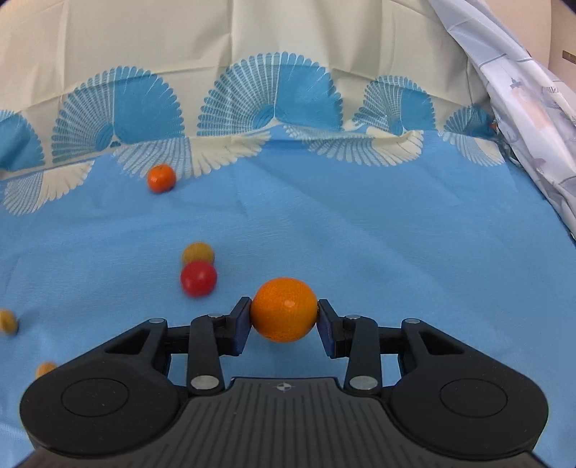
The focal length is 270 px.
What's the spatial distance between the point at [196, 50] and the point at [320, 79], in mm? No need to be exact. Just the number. 221
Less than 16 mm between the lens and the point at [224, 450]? No
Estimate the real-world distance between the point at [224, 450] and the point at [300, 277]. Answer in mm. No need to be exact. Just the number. 183
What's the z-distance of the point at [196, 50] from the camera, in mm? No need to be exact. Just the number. 355
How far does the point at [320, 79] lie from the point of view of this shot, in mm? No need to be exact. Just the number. 405
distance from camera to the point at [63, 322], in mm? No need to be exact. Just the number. 167
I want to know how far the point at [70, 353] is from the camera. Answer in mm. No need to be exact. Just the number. 148
